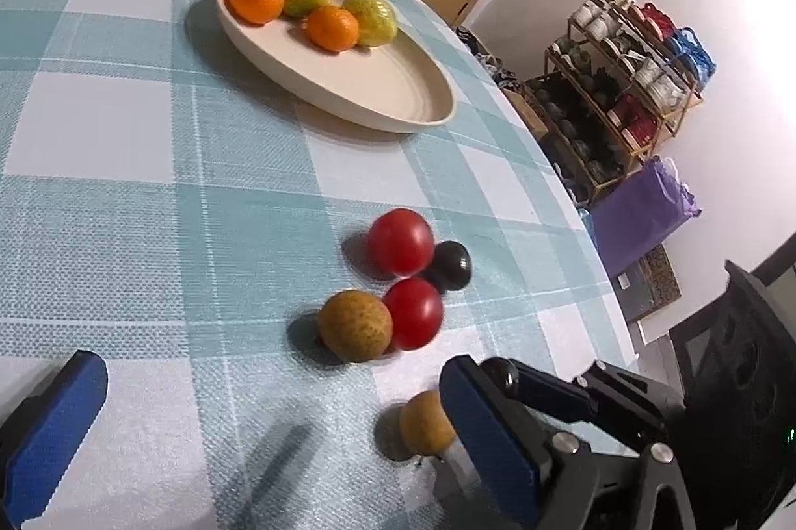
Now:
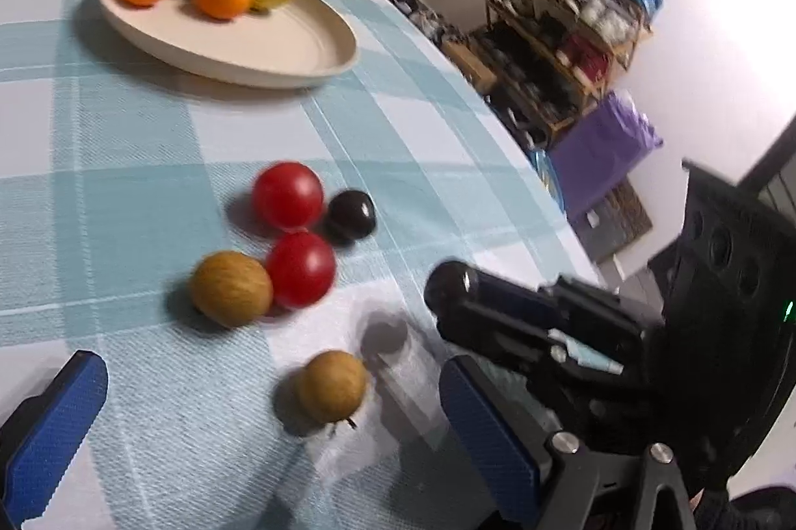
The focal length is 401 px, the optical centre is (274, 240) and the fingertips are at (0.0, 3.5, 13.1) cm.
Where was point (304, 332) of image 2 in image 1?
[408, 372]
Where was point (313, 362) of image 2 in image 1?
[415, 400]
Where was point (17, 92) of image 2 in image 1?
[132, 90]
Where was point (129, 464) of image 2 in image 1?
[243, 485]
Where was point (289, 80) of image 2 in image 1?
[395, 125]
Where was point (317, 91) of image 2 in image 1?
[414, 137]
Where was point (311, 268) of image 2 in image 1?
[425, 314]
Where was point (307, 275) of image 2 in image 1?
[421, 320]
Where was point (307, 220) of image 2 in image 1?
[418, 267]
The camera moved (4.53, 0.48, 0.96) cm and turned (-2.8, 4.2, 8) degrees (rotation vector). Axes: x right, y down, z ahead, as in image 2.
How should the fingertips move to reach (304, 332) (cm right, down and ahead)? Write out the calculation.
Same point in image 1: (408, 372)
Lens distortion: too large to triangulate
Depth ≈ 18.5 cm
Right of the camera ≈ 1.4 cm
Down from the camera ≈ 4.4 cm
Offset = (right, down, depth) − fingertips = (1.4, 4.4, 18.5) − (0.0, 3.5, 13.1) = (1.4, 0.9, 5.4) cm
If I closed now, would that point be between the fingertips? no
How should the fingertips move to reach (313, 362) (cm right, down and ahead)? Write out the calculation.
Same point in image 1: (415, 400)
Lens distortion: too large to triangulate
Depth ≈ 15.5 cm
Right of the camera ≈ 1.6 cm
Down from the camera ≈ 4.9 cm
Offset = (right, down, depth) − fingertips = (1.6, 4.9, 15.5) − (0.0, 3.5, 13.1) = (1.6, 1.4, 2.4) cm
If I closed now, would that point be between the fingertips? no
